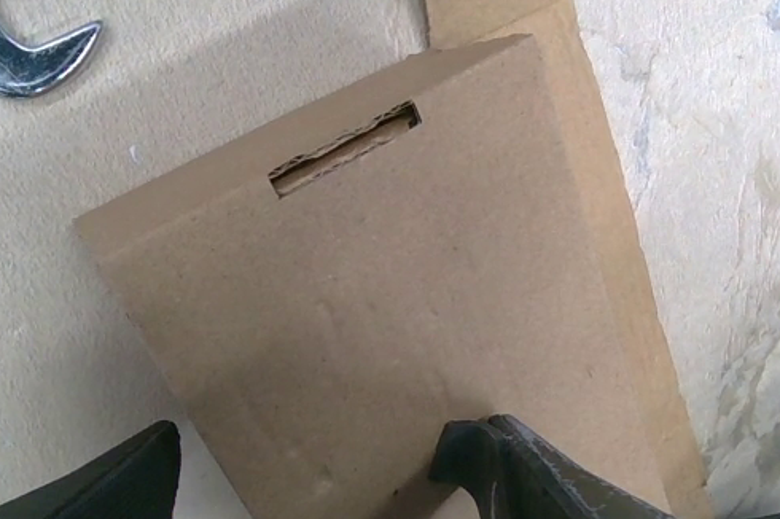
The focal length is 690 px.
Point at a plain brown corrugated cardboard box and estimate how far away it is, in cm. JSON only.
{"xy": [349, 268], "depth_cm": 12.5}
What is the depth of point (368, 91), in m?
0.149
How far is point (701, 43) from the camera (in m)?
0.215
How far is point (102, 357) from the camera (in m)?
0.158
